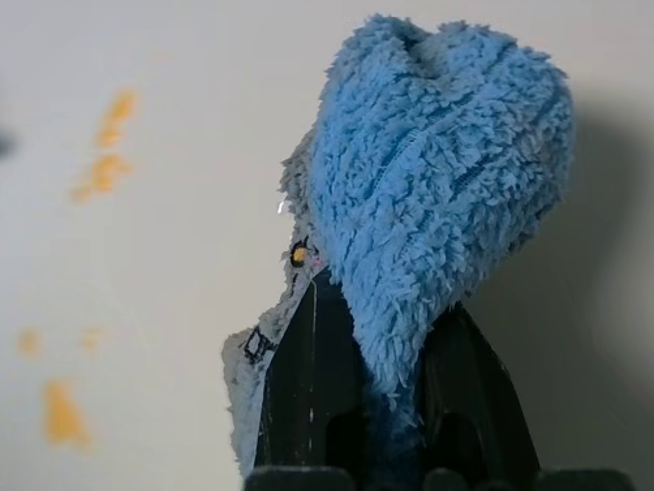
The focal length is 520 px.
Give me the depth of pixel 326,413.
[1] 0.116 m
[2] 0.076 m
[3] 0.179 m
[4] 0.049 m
2
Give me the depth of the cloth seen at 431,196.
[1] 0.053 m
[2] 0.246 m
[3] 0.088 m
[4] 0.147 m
3
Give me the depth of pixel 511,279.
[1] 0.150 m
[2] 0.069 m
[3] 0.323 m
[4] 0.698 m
1
